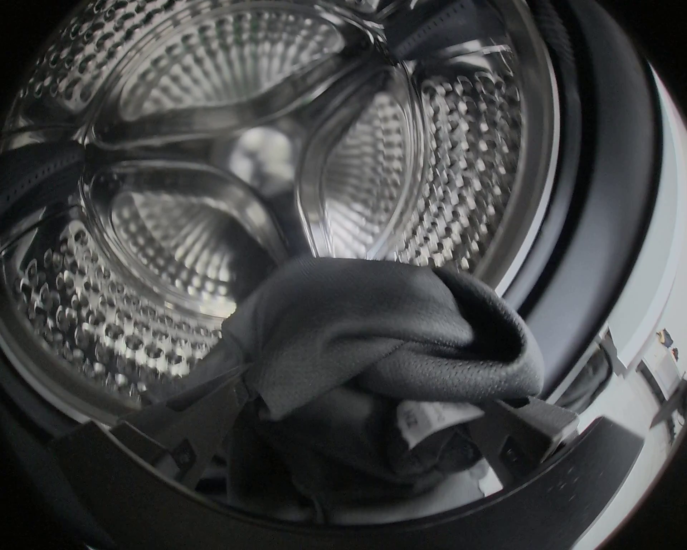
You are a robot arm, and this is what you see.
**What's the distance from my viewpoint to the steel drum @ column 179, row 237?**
roughly 7.6 inches

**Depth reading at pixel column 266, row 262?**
roughly 9.7 inches

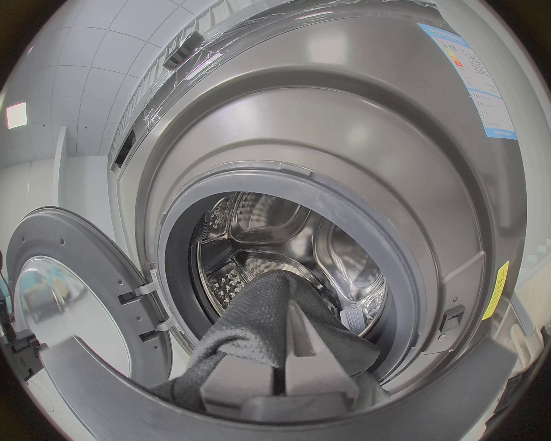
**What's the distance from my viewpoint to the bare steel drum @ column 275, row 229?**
roughly 16.7 inches

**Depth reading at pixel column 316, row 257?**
roughly 14.9 inches

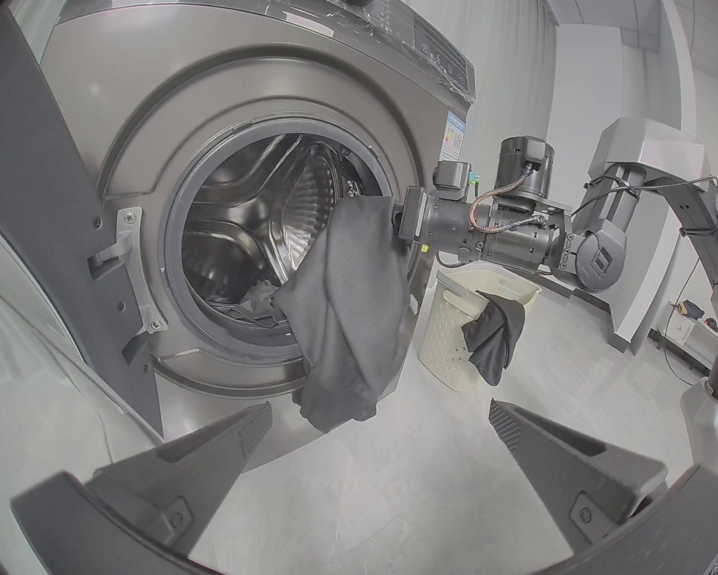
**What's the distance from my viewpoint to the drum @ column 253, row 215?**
roughly 18.8 inches

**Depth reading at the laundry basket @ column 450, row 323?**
roughly 25.1 inches

